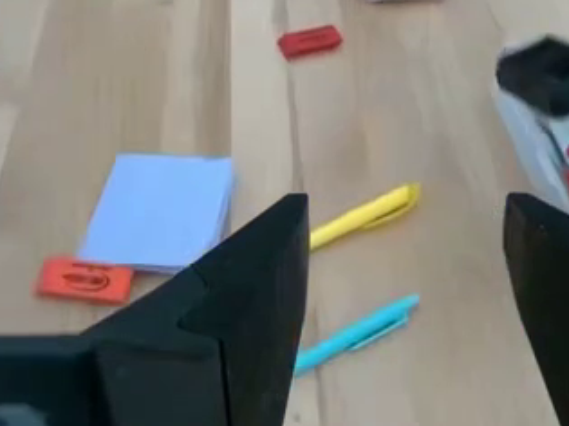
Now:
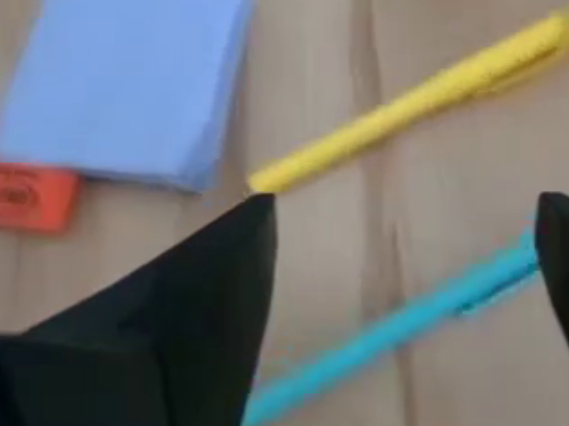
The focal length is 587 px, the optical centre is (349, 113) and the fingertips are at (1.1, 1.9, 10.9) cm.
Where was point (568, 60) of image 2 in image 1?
[412, 211]
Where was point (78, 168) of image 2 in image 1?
[134, 266]
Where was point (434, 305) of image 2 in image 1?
[335, 344]
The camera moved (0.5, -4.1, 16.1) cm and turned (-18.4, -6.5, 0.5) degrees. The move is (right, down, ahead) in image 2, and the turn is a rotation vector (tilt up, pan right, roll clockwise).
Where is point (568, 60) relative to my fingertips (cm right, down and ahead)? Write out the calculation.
In image 1: (412, 211)
Lens distortion: small
Without the rotation = (412, 211) rotated by (18.4, 6.5, -0.5) degrees = (481, 20)
Disparity in x = 481 - 568 = -87 px
Pixels from centre = 481 - 349 = 132 px
Depth = (focal length * move right - pixels from centre * move ahead) / disparity = (587 * 0.5 - 132 * 16.1) / (-87) = (293.5 - 2125.2) / (-87) = -1831.7 / (-87) = 21.1 cm
Right of the camera = (x - centre x) * depth / focal length = (568 - 349) * 21.1 / 587 = 7.9 cm
Down from the camera = (y - centre y) * depth / focal length = (60 - 113) * 21.1 / 587 = -1.9 cm
Offset = (right, down, depth) - fingertips = (7.9, -1.9, 21.1) - (1.1, 1.9, 10.9) = (6.8, -3.8, 10.2) cm
Between the fingers? no
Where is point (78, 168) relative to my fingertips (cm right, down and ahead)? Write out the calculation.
In image 1: (134, 266)
Lens distortion: small
Without the rotation = (134, 266) rotated by (18.4, 6.5, -0.5) degrees = (213, 74)
Disparity in x = 213 - 78 = 135 px
Pixels from centre = 213 - 349 = -136 px
Depth = (focal length * move right - pixels from centre * move ahead) / disparity = (587 * 0.5 - (-136) * 16.1) / 135 = (293.5 - (-2189.6)) / 135 = 2483.1 / 135 = 18.4 cm
Right of the camera = (x - centre x) * depth / focal length = (78 - 349) * 18.4 / 587 = -8.5 cm
Down from the camera = (y - centre y) * depth / focal length = (168 - 113) * 18.4 / 587 = 1.7 cm
Offset = (right, down, depth) - fingertips = (-8.5, 1.7, 18.4) - (1.1, 1.9, 10.9) = (-9.6, -0.2, 7.5) cm
Between the fingers? no
